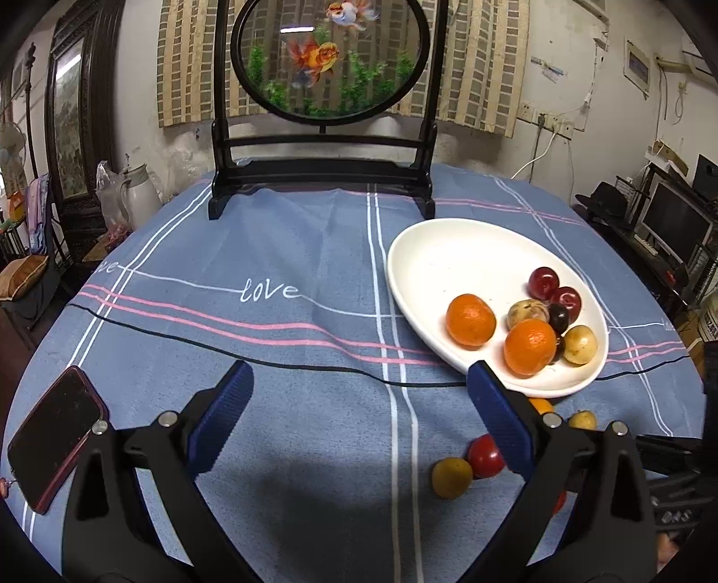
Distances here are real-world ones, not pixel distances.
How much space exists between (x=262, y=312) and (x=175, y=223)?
24.5cm

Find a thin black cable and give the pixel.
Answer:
(269,363)

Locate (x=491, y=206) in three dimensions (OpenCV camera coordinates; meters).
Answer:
(0.238, -0.140, 0.444)

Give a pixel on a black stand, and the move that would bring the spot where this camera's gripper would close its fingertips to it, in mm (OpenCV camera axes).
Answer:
[323, 179], offset (-59, -210, 305)

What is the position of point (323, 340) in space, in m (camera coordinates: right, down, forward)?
(-0.027, 0.042, 0.206)

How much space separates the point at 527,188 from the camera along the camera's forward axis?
0.558m

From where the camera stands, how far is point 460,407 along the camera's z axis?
0.597 ft

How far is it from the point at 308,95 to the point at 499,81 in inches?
32.54

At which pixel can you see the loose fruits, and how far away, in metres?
(451, 477), 0.126 metres

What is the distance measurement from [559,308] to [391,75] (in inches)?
15.20

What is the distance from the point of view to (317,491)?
5.13 inches

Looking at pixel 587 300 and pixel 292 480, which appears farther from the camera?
pixel 587 300

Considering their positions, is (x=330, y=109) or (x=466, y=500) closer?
(x=466, y=500)

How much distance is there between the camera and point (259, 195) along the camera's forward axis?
422 mm

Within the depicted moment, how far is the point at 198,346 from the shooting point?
19.9 centimetres

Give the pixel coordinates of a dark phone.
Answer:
[53,432]

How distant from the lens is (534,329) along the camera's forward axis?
177 mm

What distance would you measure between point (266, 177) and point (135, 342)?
336 millimetres

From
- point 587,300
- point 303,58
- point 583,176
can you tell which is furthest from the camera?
point 583,176

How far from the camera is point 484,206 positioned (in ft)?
1.455

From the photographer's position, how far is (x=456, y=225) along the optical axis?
0.335 metres

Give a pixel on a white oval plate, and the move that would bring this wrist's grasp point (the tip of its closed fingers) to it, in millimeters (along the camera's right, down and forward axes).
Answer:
(431, 264), offset (80, -57, 168)
